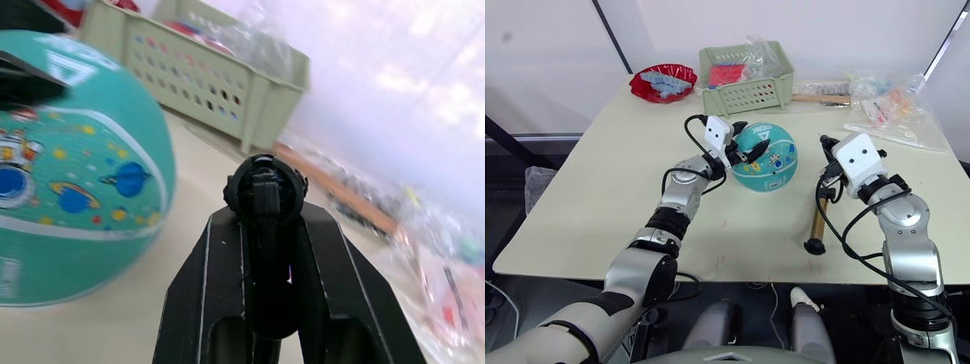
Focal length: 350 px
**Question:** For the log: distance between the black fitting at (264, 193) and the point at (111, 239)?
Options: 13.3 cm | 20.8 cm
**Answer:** 13.3 cm

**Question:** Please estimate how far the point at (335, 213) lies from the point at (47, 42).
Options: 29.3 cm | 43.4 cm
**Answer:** 43.4 cm

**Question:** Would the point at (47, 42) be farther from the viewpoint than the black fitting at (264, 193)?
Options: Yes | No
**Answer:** Yes

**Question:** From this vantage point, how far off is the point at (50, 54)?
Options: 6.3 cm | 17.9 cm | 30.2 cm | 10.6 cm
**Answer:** 17.9 cm

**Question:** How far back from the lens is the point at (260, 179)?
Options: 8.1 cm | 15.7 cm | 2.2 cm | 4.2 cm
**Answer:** 8.1 cm

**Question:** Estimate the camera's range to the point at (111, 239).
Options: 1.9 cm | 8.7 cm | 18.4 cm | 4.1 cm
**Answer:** 18.4 cm

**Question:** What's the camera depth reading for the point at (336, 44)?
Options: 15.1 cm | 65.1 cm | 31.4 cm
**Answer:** 65.1 cm

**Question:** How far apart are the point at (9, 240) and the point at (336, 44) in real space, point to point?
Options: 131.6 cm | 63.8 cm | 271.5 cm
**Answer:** 63.8 cm

